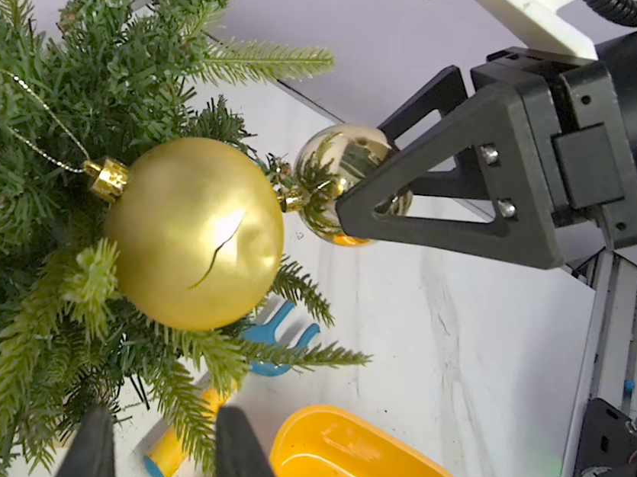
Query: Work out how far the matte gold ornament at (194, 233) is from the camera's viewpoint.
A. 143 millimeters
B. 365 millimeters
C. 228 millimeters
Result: A.
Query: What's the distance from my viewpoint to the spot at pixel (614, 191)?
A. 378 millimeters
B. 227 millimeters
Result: B.
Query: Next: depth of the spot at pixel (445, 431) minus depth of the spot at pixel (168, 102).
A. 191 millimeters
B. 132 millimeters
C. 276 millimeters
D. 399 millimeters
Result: D.
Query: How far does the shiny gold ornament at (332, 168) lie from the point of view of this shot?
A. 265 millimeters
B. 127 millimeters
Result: A.
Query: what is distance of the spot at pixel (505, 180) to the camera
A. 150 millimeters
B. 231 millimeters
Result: B.
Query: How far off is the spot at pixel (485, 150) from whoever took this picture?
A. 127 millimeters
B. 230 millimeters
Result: B.
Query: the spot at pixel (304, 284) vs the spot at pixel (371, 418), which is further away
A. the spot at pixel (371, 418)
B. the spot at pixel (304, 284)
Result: A.
